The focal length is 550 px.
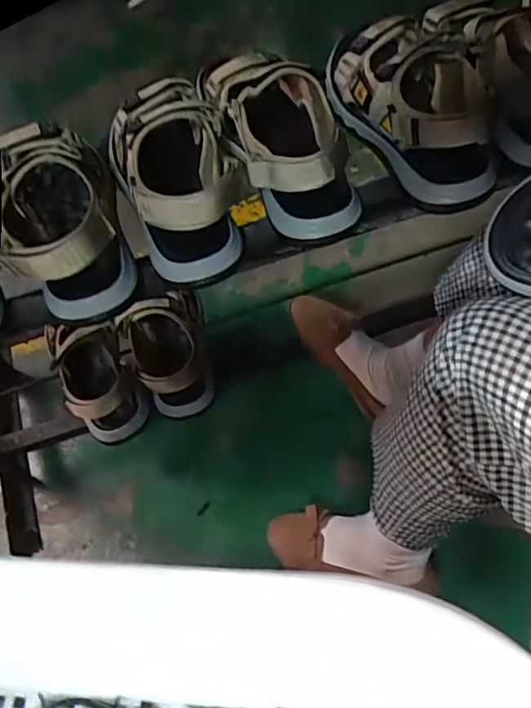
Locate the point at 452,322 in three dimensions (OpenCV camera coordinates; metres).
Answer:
(0.143, -0.024, 0.422)

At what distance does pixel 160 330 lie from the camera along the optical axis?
82.8 centimetres

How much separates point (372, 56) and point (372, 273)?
0.36m

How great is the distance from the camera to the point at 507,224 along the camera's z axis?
0.40 metres

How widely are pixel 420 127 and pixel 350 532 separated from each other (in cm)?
48.6

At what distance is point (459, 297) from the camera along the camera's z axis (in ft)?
2.02

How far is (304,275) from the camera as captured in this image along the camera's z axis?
3.304 ft

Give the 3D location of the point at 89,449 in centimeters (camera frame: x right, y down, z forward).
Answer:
(-28.1, 15.2, 88.3)

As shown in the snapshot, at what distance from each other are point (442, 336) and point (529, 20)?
14.42 inches

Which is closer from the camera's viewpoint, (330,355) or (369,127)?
(369,127)

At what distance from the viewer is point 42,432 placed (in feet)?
2.63

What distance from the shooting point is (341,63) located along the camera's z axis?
0.63 meters

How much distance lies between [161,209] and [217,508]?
1.706 ft

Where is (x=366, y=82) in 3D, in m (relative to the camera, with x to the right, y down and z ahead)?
(0.106, -0.286, 0.582)

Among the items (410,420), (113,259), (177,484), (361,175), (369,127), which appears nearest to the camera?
(410,420)

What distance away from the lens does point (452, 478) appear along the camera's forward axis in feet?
1.47

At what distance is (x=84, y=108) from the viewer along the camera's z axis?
1028 mm

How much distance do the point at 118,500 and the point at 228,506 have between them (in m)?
0.18

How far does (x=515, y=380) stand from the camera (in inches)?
14.53

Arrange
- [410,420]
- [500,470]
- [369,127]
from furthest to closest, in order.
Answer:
[369,127] → [410,420] → [500,470]

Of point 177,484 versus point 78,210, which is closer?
point 78,210

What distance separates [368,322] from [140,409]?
0.37m

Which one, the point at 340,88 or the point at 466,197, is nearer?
the point at 466,197
